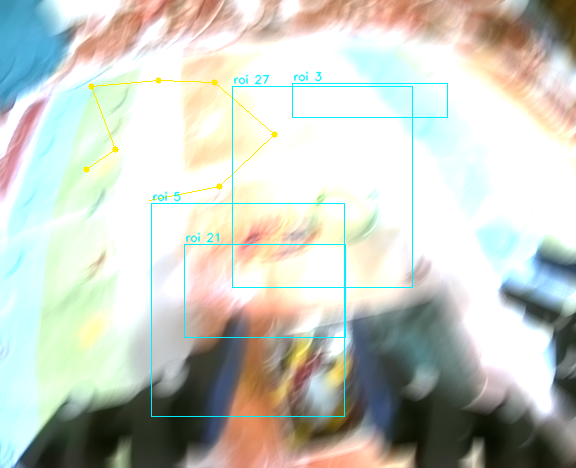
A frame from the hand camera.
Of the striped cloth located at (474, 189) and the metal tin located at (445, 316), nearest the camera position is the metal tin.
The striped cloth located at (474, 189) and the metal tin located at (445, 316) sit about 0.247 metres from each other.
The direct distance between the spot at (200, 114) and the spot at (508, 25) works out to 1.104 metres.
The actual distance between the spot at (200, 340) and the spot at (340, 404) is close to 0.128 metres.
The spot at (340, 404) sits 0.234 metres from the camera.
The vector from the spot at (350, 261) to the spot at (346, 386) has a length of 0.127 metres.
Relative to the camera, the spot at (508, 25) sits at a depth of 0.760 metres.
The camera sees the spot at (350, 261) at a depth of 0.322 metres.
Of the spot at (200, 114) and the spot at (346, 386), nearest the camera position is the spot at (346, 386).
